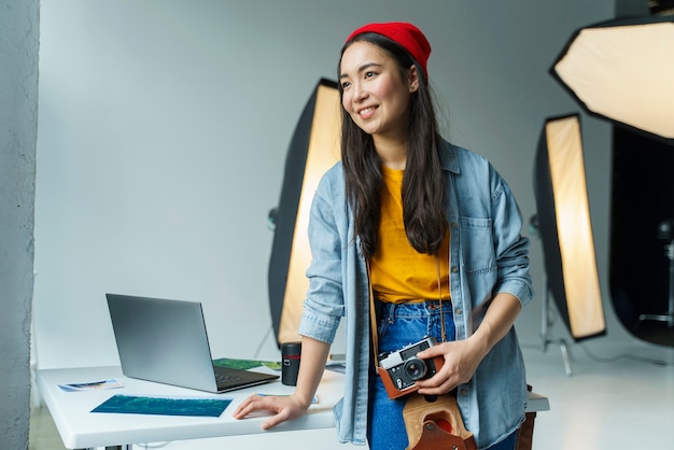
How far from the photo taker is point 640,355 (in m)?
6.24

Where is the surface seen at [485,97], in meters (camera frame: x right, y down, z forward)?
(1.24, -1.07, 6.35)

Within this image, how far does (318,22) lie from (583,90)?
2907mm

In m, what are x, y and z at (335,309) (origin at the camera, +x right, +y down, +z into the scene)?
(0.00, 0.16, 1.45)

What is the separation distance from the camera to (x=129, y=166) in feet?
16.4

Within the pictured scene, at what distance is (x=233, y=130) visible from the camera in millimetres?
5305

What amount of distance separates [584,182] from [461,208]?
12.6 ft

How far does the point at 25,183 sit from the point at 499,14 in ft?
18.0

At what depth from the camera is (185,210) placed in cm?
516

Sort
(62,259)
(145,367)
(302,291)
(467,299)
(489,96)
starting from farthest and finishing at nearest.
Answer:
(489,96)
(62,259)
(302,291)
(145,367)
(467,299)

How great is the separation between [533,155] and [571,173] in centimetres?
160

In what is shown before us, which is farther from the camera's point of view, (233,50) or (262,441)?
(233,50)

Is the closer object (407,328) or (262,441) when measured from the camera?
(407,328)

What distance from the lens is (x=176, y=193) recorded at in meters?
5.13

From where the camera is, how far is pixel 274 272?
11.2ft

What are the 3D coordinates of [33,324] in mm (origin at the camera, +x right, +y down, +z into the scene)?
(-1768, 581, 4414)

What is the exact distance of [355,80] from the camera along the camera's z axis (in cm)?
138

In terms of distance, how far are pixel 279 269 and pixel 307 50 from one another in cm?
268

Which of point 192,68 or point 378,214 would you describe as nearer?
point 378,214

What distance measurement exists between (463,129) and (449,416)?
5.05 metres

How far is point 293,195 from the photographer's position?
3363 millimetres

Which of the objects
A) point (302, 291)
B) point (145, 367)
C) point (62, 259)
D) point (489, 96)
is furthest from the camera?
point (489, 96)

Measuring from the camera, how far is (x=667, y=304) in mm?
6715
